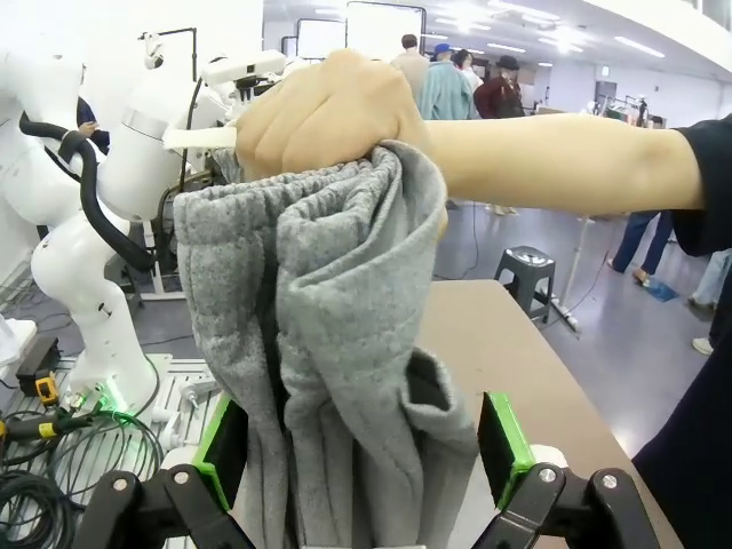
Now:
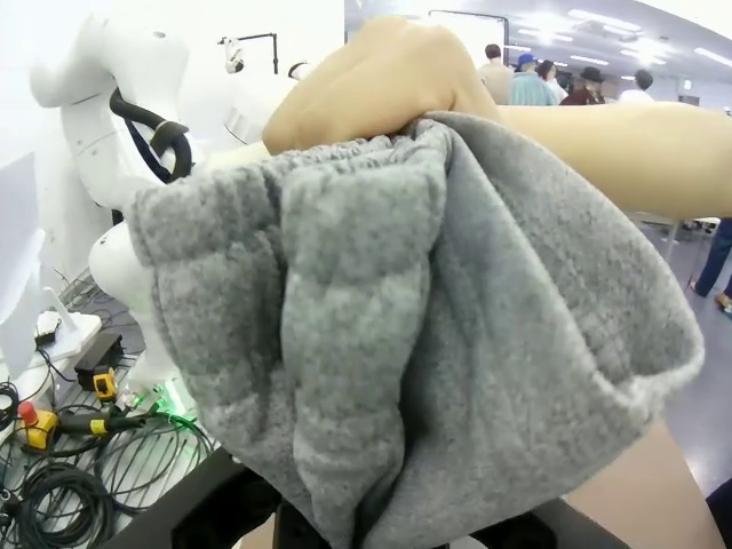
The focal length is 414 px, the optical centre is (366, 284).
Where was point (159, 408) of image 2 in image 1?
[102, 407]
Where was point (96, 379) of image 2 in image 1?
[38, 383]
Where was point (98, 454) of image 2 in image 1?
[49, 458]
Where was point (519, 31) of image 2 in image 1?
[437, 20]
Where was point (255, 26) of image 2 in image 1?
[173, 22]
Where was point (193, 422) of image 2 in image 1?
[137, 416]
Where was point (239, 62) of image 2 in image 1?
[159, 57]
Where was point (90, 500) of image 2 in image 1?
[48, 503]
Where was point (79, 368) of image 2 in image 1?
[20, 374]
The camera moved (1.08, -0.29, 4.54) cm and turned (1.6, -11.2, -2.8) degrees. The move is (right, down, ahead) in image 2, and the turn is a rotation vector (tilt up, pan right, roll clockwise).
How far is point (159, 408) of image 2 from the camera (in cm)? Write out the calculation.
In image 1: (102, 407)
Lens distortion: too large to triangulate
Depth by eye ≈ 69.9 cm
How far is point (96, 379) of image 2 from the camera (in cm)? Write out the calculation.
In image 1: (38, 383)
Lens distortion: too large to triangulate
Depth by eye ≈ 73.1 cm
